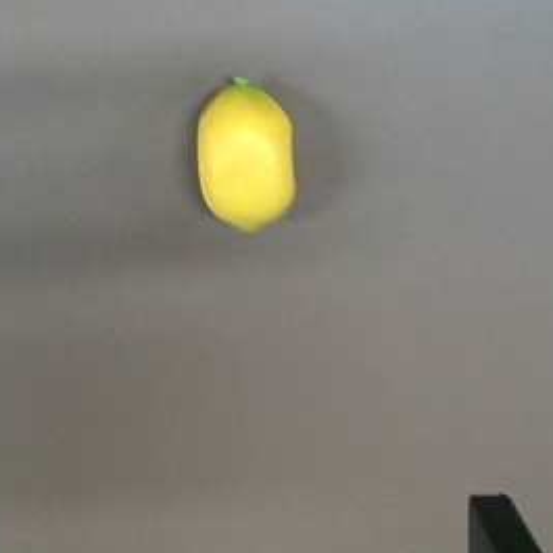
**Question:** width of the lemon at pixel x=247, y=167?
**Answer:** 0.054 metres

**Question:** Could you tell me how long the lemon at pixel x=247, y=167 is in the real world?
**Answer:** 0.091 metres

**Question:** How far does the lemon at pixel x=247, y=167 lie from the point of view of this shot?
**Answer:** 0.472 metres

